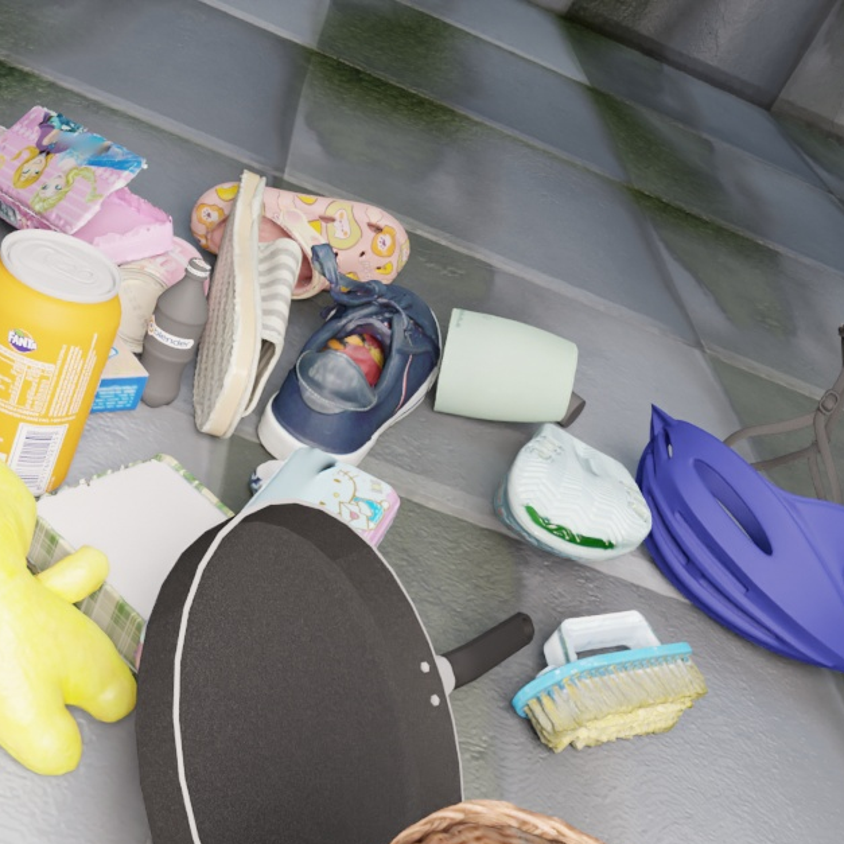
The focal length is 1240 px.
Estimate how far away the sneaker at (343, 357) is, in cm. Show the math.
Edge pixels: (335, 251), (272, 458)
Physical size across the view ~ 16.6 cm
Size in the image = sqrt((335 - 272)**2 + (458 - 251)**2) = 216 px
Distance from the camera = focal length * physical size / size in the image = 1240 * 16.6 / 216 = 95.3 cm
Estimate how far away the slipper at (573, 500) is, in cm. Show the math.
Edge pixels: (511, 465), (643, 542)
Physical size across the view ~ 11.2 cm
Size in the image = sqrt((643 - 511)**2 + (542 - 465)**2) = 153 px
Distance from the camera = focal length * physical size / size in the image = 1240 * 11.2 / 153 = 90.8 cm
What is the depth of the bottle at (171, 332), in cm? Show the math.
Edge pixels: (201, 257), (146, 405)
Physical size across the view ~ 10.6 cm
Size in the image = sqrt((201 - 146)**2 + (405 - 257)**2) = 158 px
Distance from the camera = focal length * physical size / size in the image = 1240 * 10.6 / 158 = 83.2 cm
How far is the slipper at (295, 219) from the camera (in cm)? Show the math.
Edge pixels: (189, 224), (407, 261)
Physical size across the view ~ 19.0 cm
Size in the image = sqrt((407 - 189)**2 + (261 - 224)**2) = 221 px
Distance from the camera = focal length * physical size / size in the image = 1240 * 19.0 / 221 = 106.6 cm
